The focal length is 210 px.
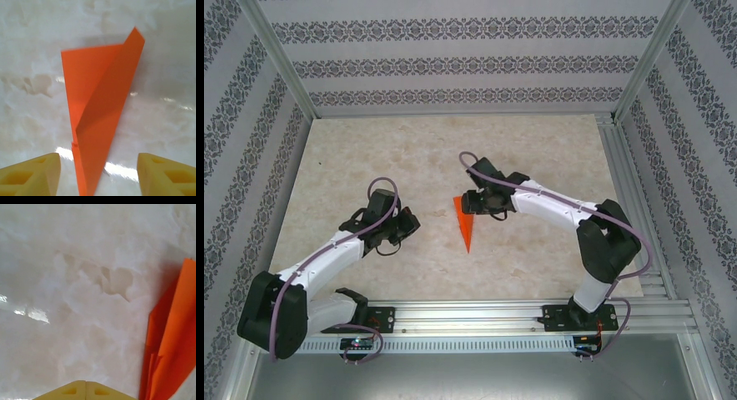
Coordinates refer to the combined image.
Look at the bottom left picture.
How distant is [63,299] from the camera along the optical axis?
158mm

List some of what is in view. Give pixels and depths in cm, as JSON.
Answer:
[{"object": "plane", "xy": [184, 334], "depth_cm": 23.2}]

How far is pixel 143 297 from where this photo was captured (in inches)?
8.49

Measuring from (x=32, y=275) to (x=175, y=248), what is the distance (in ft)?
0.55

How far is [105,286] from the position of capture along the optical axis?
182 mm

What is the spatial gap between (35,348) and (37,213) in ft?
0.30

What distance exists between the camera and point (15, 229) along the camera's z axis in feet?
0.43

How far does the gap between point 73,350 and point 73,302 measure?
0.129 ft

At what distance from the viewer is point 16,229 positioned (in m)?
0.13

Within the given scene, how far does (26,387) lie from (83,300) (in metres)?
0.08

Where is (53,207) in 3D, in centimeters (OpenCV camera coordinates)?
(-3.0, -6.4, 14.5)

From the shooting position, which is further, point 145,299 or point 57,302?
point 145,299

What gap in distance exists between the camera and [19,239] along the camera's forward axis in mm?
133

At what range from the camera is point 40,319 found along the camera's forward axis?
0.15 m

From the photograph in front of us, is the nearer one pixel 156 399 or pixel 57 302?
pixel 57 302

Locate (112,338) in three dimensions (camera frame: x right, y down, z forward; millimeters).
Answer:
(13, 33, 194)

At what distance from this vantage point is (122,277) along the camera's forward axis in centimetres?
19.4

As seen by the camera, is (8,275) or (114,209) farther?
(114,209)
